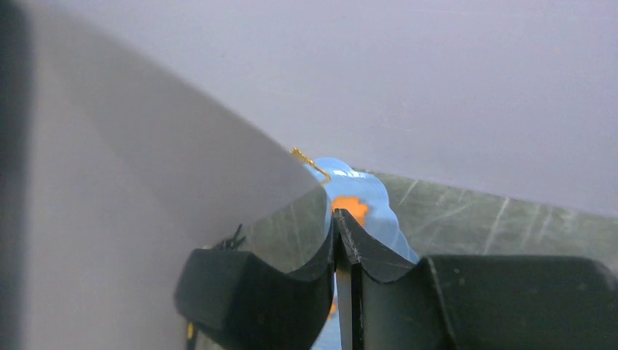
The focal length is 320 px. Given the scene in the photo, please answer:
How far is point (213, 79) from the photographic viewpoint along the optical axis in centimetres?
58.3

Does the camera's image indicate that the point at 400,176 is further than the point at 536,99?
Yes

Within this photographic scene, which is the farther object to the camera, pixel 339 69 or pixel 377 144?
pixel 377 144

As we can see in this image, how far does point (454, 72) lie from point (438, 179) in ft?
0.698

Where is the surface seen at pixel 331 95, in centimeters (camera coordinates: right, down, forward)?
(2.8, -12.6, 50.9)

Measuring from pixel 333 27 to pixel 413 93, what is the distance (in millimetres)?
146

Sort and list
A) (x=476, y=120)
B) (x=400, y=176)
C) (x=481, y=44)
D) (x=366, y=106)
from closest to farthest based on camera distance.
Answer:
1. (x=481, y=44)
2. (x=476, y=120)
3. (x=366, y=106)
4. (x=400, y=176)

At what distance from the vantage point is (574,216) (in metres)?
0.494

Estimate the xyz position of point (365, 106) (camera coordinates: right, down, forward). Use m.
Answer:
(0.081, -0.107, 0.502)

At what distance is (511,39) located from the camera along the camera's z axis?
1.153ft

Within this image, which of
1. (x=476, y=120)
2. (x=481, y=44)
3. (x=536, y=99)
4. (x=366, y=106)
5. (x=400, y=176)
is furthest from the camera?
(x=400, y=176)

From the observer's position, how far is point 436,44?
1.273 feet

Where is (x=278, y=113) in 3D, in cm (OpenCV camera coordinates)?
(-6.8, -11.1, 58.5)

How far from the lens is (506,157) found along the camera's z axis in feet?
1.563

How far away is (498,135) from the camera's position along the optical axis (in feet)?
1.493

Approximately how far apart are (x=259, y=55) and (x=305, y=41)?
9.1 cm

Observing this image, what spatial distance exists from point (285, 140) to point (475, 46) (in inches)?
14.62

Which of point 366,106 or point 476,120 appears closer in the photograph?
point 476,120

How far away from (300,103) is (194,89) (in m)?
0.230

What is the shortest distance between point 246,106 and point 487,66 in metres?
0.405

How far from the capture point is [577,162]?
44.0 centimetres

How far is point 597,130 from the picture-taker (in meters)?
0.396

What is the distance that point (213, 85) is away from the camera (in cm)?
59.4
